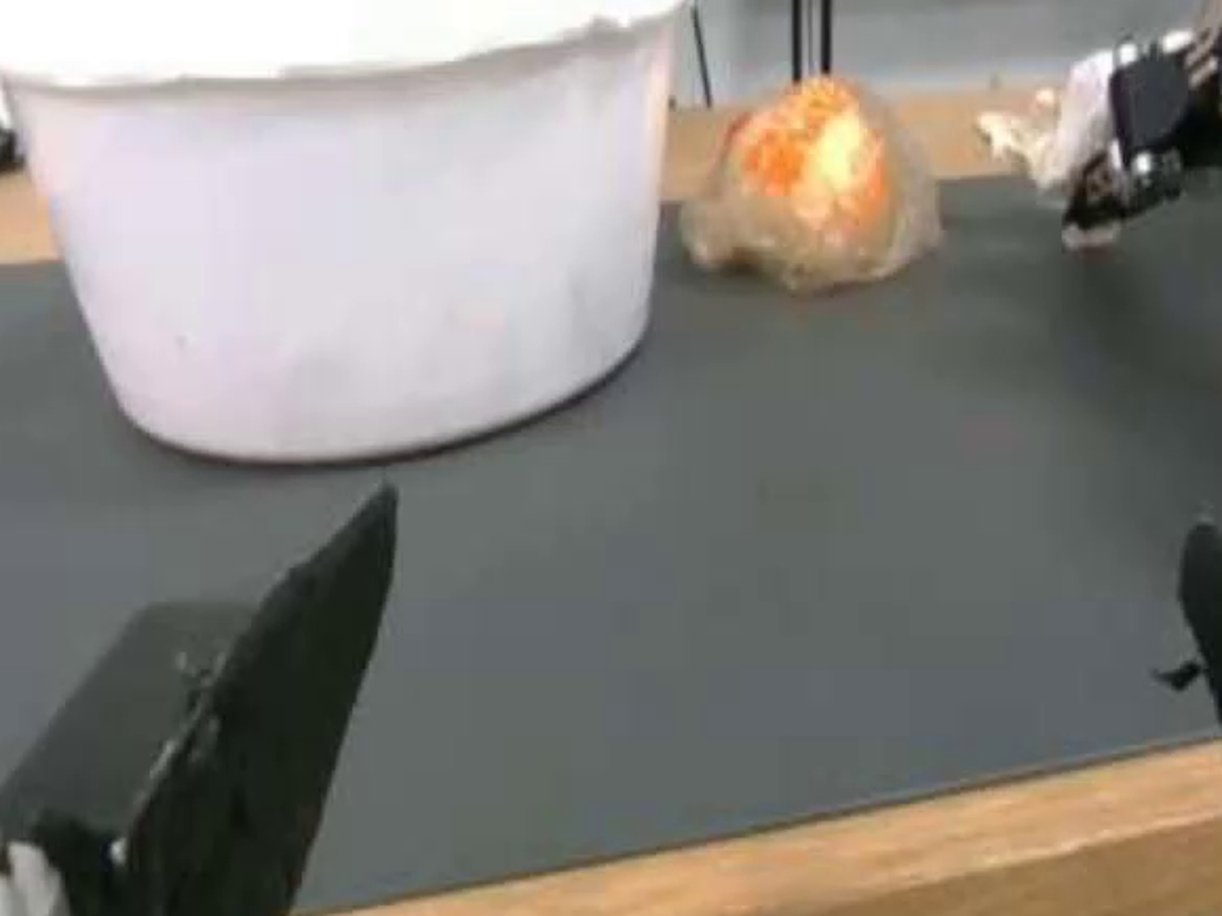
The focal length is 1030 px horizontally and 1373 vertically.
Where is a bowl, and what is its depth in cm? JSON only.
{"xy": [347, 201], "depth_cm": 26.9}
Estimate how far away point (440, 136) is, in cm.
26.9
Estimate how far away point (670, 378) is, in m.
0.351
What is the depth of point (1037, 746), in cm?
20.6
